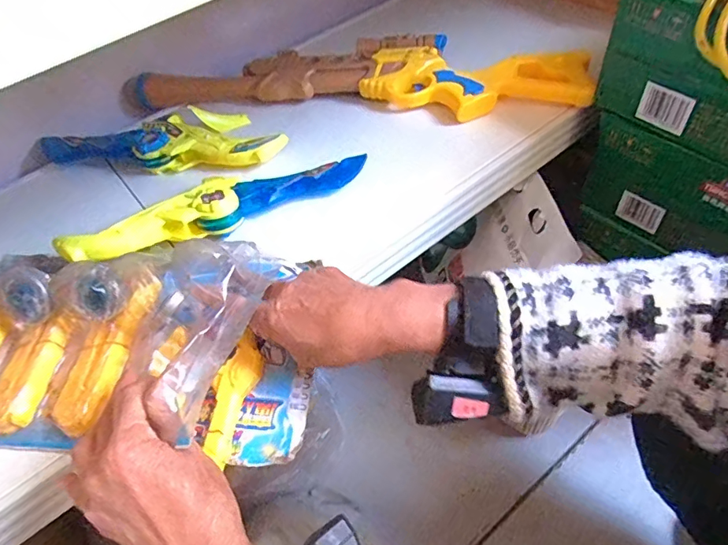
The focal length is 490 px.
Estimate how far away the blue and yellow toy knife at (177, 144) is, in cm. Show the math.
Edges: (37, 155), (285, 134)
True size across the view ≈ 29.3 cm
Size in pixels = sqrt((285 - 37)^2 + (155 - 134)^2) = 249 px
Depth = focal length * true size / size in pixels = 490 * 29.3 / 249 = 57.7 cm
